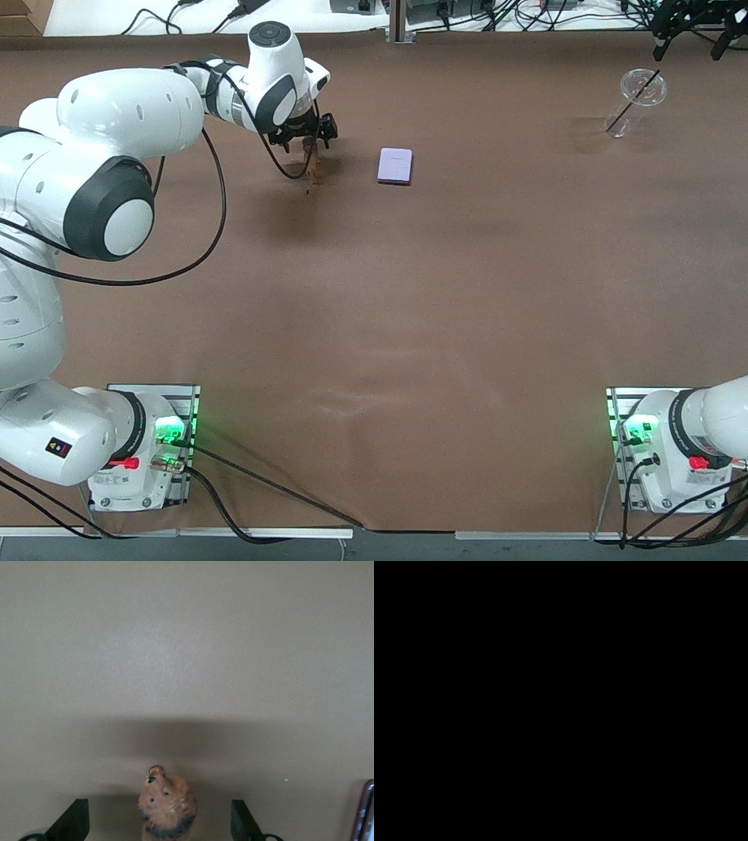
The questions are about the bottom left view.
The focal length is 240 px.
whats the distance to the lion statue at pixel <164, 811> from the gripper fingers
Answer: 39 millimetres
